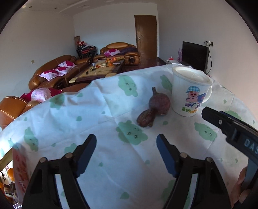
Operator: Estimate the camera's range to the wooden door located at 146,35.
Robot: Roughly 122.5 in
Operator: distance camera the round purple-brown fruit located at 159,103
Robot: Roughly 7.1 in
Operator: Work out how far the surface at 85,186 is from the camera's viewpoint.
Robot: Roughly 4.1 in
